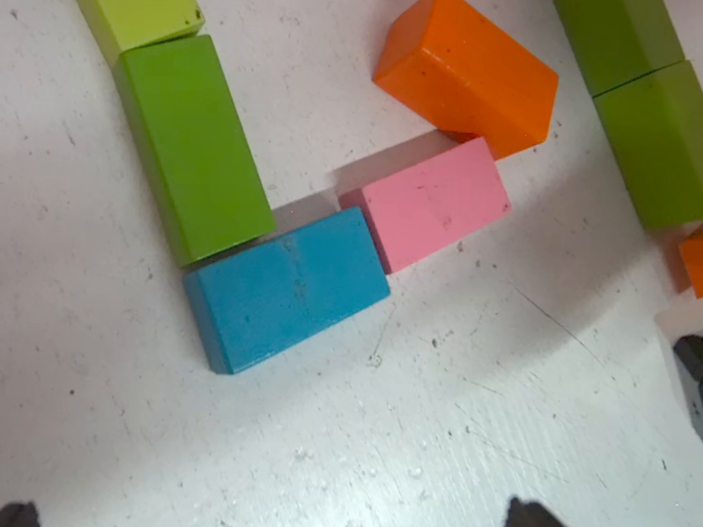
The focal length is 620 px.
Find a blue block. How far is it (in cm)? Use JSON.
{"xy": [285, 284], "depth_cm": 18.3}
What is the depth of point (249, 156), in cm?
18.7
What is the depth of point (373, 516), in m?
0.195
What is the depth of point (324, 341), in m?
0.202
